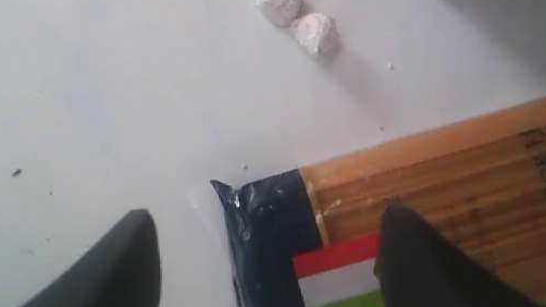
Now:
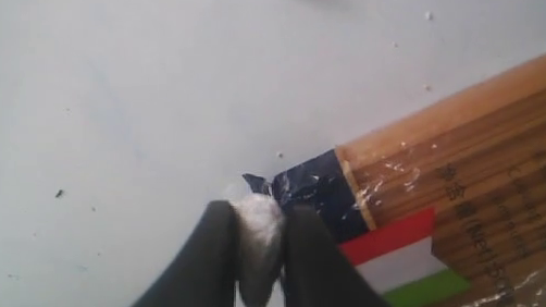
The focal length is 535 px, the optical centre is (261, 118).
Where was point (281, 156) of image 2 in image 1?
[245, 168]
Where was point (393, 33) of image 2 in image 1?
[360, 76]
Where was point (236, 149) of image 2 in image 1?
[205, 156]
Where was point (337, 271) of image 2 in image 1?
on the gripper
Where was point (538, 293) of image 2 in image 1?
out of view
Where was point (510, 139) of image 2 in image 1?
[449, 183]
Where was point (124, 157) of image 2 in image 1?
[91, 147]
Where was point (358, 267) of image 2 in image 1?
[309, 277]
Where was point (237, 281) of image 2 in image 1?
on the gripper
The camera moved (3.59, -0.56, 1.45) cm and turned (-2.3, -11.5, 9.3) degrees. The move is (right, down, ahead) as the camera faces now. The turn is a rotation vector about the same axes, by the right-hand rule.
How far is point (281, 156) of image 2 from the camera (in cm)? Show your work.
In image 1: (245, 168)
Lens distortion: small
Corrected for the turn = (245, 168) rotated by (2.3, 11.5, -9.3) degrees = (359, 140)
Disparity in x = 359 - 281 = 78 px
Pixels from centre = 359 - 261 = 98 px
Depth = (focal length · move right - pixels from centre · move ahead) / disparity = (535 · 3.59 - 98 · 1.45) / 78 = (1920.65 - 142.1) / 78 = 1778.55 / 78 = 22.8 cm
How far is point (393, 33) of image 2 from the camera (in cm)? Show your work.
In image 1: (360, 76)
Lens distortion: small
Corrected for the turn = (360, 76) rotated by (2.3, 11.5, -9.3) degrees = (467, 26)
Disparity in x = 467 - 393 = 74 px
Pixels from centre = 467 - 261 = 206 px
Depth = (focal length · move right - pixels from centre · move ahead) / disparity = (535 · 3.59 - 206 · 1.45) / 74 = (1920.65 - 298.7) / 74 = 1621.95 / 74 = 21.9 cm
